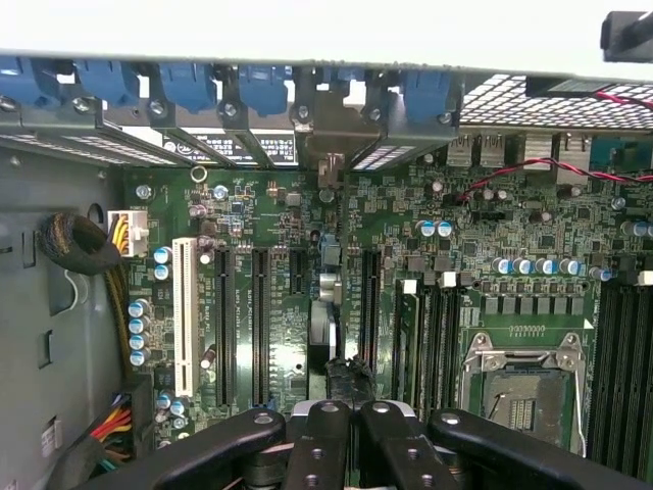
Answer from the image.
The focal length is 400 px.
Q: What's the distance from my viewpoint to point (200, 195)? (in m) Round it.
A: approximately 0.22 m
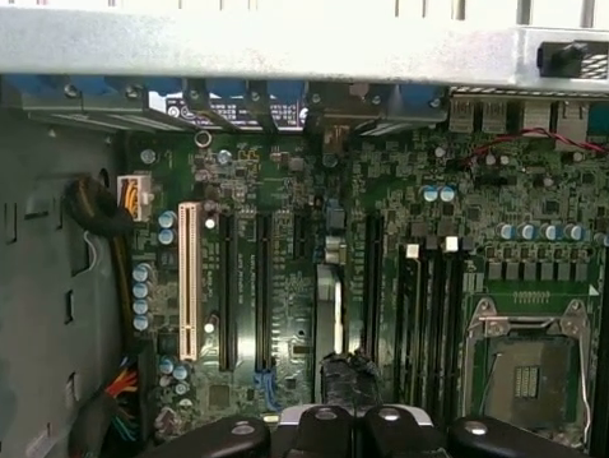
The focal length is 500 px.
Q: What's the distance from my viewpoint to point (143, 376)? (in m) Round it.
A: approximately 0.27 m
